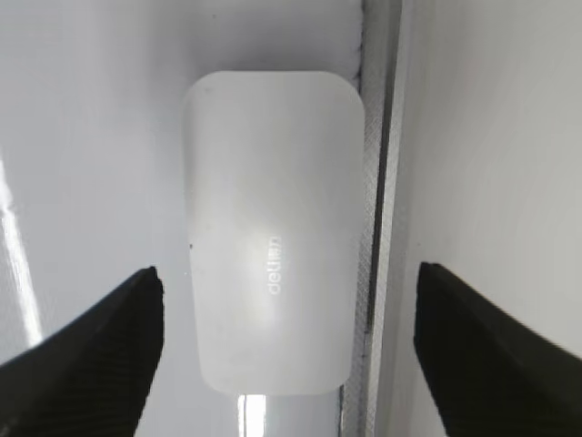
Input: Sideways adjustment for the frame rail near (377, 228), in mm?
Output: 41 mm to the right
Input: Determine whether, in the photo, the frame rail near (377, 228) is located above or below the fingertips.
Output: Above
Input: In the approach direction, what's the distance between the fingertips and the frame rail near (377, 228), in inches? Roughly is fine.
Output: Around 3 in
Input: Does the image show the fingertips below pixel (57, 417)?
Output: No
